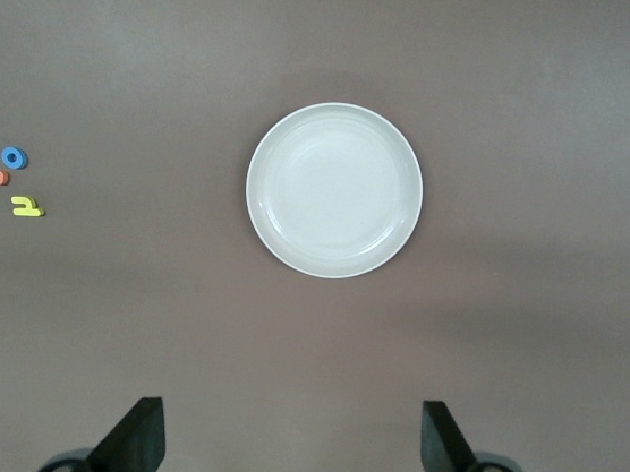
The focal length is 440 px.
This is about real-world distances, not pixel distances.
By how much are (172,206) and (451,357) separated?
40.0 cm

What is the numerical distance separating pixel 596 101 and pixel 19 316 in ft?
2.485

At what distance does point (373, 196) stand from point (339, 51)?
0.164 meters

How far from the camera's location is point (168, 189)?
533mm

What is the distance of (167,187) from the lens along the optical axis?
0.532m

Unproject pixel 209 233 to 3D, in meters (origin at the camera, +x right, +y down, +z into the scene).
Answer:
(-0.130, -0.002, 0.543)

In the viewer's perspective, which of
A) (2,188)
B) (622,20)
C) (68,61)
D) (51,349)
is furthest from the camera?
(51,349)

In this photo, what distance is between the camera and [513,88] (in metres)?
0.480

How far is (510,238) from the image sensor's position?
518mm

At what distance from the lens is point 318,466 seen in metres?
0.610

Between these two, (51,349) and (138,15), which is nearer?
(138,15)

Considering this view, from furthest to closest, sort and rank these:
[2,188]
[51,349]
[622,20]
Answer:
[51,349], [2,188], [622,20]

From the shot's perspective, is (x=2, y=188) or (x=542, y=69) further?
(x=2, y=188)

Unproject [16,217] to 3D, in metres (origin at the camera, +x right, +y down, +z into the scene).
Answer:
(-0.373, -0.022, 0.554)

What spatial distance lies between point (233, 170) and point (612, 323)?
50.5 centimetres

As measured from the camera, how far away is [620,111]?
0.478m

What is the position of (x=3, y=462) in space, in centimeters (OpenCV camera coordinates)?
(-46.0, 33.5, 64.3)

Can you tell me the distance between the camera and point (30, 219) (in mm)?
553

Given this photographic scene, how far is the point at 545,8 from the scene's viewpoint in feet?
1.510

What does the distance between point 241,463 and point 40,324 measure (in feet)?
1.104

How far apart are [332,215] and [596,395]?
0.423m

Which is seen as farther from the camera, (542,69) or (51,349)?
(51,349)

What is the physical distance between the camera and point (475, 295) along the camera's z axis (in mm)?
538
